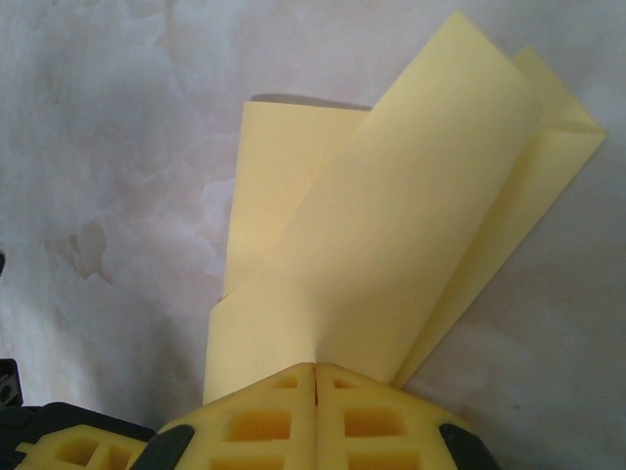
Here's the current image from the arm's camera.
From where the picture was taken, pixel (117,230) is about 15.5 centimetres away.
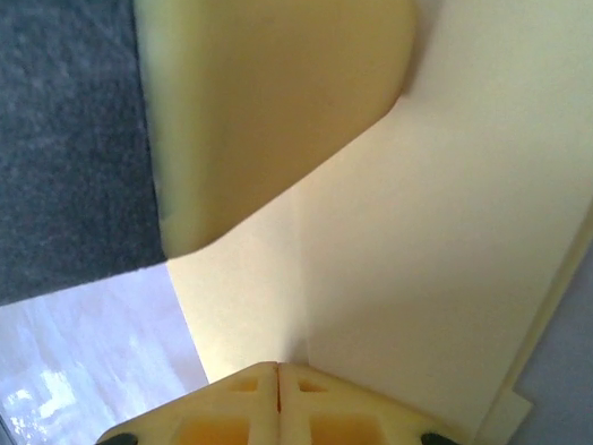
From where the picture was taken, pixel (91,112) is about 3.7 centimetres away.
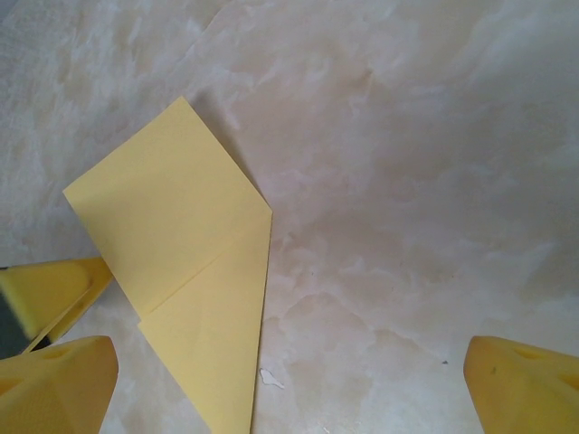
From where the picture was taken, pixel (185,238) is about 20.1 centimetres away.
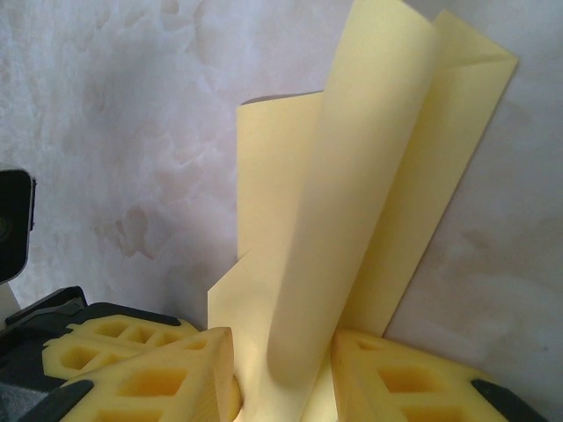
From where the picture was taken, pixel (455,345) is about 7.5 centimetres away.
